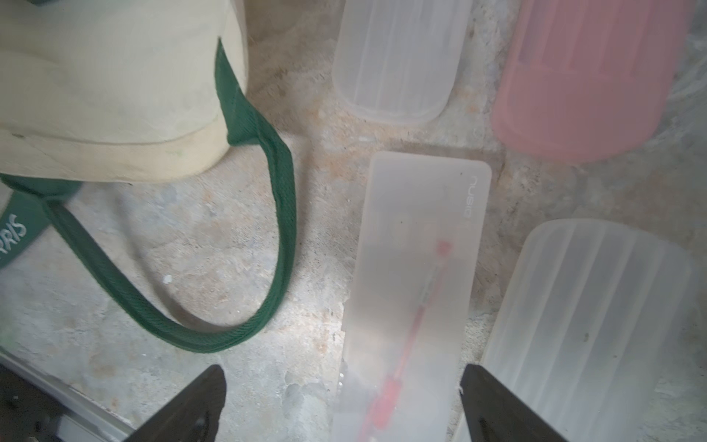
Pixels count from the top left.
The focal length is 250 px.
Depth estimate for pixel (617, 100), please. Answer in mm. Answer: About 140 mm.
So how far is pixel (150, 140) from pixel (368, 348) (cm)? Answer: About 22.8 cm.
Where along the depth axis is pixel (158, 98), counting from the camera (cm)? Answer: About 20.1 cm.
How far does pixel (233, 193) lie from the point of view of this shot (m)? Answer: About 0.191 m.
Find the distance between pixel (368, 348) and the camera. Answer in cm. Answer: About 17.3 cm.
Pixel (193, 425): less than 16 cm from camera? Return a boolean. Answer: True
